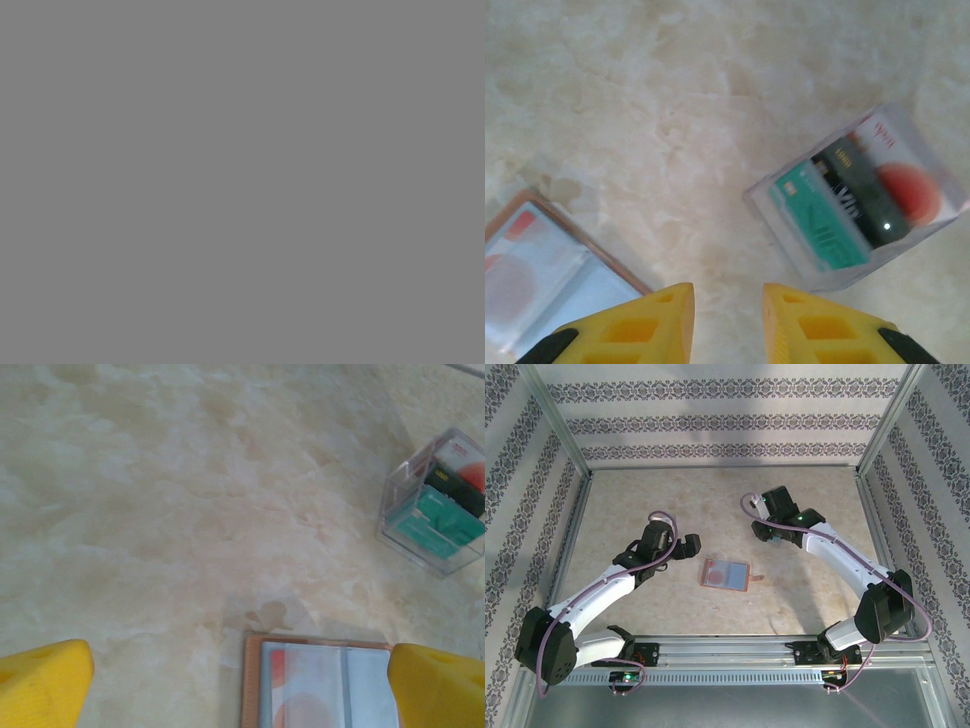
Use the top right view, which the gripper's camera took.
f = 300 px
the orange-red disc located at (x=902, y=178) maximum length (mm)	46
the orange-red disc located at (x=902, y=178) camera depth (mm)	218
